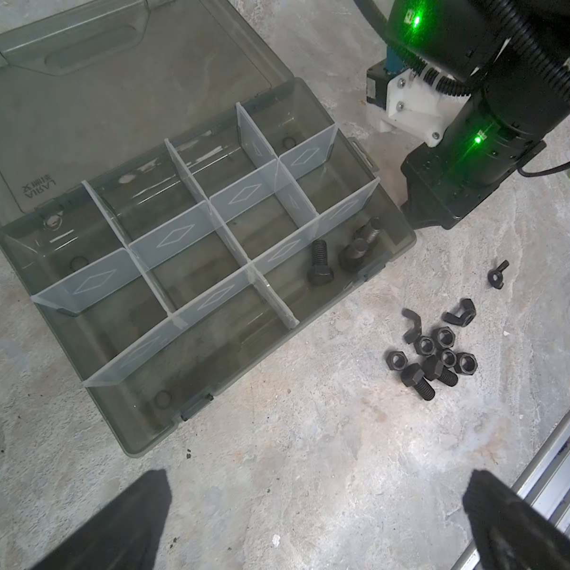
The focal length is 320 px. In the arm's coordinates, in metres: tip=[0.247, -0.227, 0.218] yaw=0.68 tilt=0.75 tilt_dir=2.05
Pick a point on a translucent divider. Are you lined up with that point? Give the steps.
Translucent divider: at (306, 157)
Spot straight below the gripper: (279, 420)
Offset right in the picture ≈ 0.018 m
Offset up in the picture ≈ 0.237 m
Picture right, in the arm's axes = (cos(yaw), sin(yaw)) = (cos(0.68), sin(0.68)) = (0.778, 0.629)
Picture up, in the arm's axes = (-sin(yaw), cos(yaw)) = (-0.629, 0.778)
Move = offset right · picture right + offset up · picture up = 0.018 · (0.778, 0.629) + 0.237 · (-0.629, 0.778) = (-0.135, 0.196) m
Target = tip + move = (0.247, -0.227) + (-0.135, 0.196) = (0.112, -0.031) m
Distance to move = √((-0.135)² + 0.196²) = 0.238 m
Lined up (within 0.02 m)? 0.238 ≥ 0.02, so no
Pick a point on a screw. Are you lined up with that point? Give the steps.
Screw: at (319, 274)
Spot straight below the gripper: (279, 420)
Offset right in the picture ≈ 0.033 m
Offset up in the picture ≈ 0.126 m
Picture right, in the arm's axes = (cos(yaw), sin(yaw)) = (cos(0.68), sin(0.68)) = (0.778, 0.629)
Picture up, in the arm's axes = (-sin(yaw), cos(yaw)) = (-0.629, 0.778)
Move = offset right · picture right + offset up · picture up = 0.033 · (0.778, 0.629) + 0.126 · (-0.629, 0.778) = (-0.054, 0.119) m
Target = tip + move = (0.247, -0.227) + (-0.054, 0.119) = (0.193, -0.108) m
Distance to move = √((-0.054)² + 0.119²) = 0.131 m
Lined up (within 0.02 m)? 0.131 ≥ 0.02, so no
